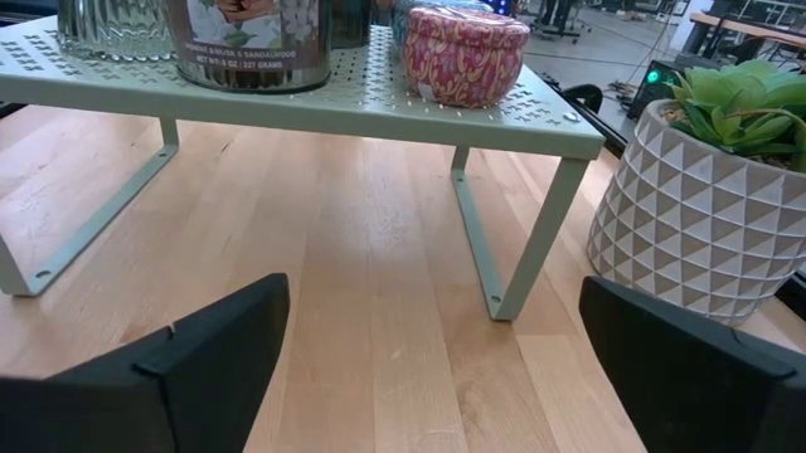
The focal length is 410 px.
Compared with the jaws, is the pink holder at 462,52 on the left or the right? right
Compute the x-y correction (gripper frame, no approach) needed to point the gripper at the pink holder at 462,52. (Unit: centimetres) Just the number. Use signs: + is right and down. 1.6, -6.6
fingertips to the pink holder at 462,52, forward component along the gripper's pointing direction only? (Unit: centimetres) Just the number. 10.7
